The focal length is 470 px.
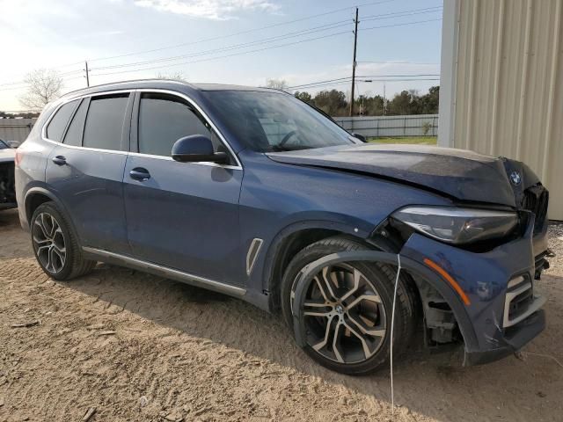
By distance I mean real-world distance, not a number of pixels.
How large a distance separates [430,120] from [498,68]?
36503 mm

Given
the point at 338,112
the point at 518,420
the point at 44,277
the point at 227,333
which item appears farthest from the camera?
the point at 338,112

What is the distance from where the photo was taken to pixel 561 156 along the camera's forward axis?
6.44 meters

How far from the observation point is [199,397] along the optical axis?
2.66 metres

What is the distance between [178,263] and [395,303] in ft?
5.49

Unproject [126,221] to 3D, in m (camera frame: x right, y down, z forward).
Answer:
(-1.23, 0.08, 3.72)

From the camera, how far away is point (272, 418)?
248 centimetres

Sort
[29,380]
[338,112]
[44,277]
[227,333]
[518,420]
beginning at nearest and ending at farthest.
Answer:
[518,420], [29,380], [227,333], [44,277], [338,112]

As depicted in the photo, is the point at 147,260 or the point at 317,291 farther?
the point at 147,260

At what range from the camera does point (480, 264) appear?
230 cm

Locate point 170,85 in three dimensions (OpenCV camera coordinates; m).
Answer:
(-0.86, -0.97, 3.63)

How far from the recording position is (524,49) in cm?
640

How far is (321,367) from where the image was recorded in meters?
2.93

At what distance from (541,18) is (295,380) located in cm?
597

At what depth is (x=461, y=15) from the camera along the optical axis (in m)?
6.73

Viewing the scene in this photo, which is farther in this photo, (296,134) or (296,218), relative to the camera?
(296,134)

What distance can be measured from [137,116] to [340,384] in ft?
8.36

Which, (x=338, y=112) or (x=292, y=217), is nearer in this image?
(x=292, y=217)

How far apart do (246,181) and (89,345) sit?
162 centimetres

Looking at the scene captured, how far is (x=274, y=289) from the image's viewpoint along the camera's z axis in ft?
9.95

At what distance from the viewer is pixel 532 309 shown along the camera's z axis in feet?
8.26

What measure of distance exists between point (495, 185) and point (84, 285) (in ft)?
12.2

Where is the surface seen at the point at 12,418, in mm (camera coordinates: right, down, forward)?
(-1448, 1116, 2525)
